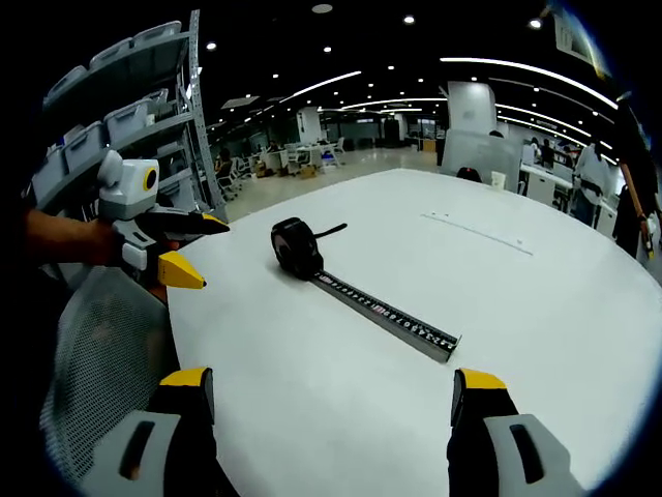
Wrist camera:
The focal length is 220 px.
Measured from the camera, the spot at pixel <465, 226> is 17.3 inches away.
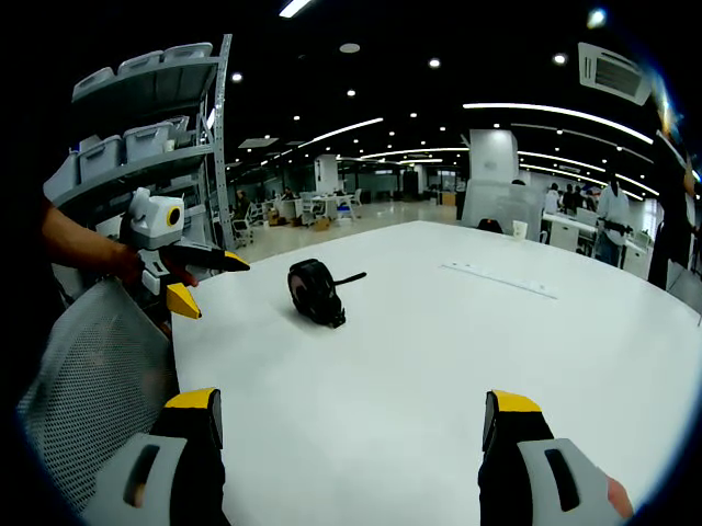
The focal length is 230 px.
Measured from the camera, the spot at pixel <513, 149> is 140.4 inches away.
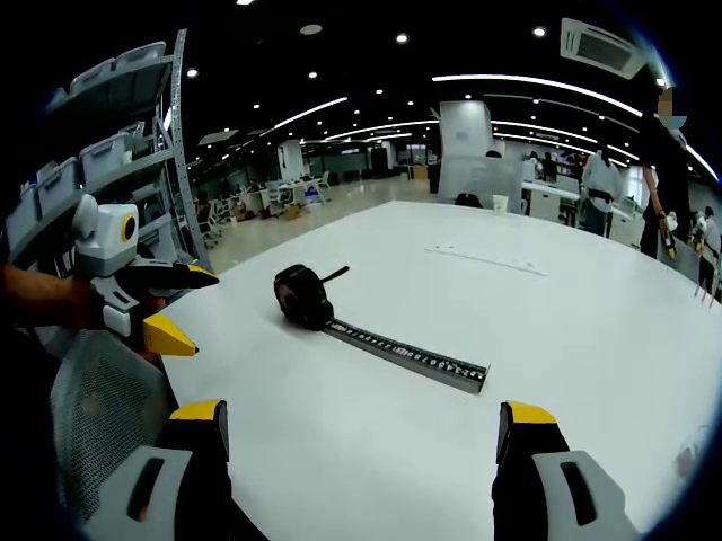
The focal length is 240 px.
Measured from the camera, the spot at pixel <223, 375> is 10.5 inches away.
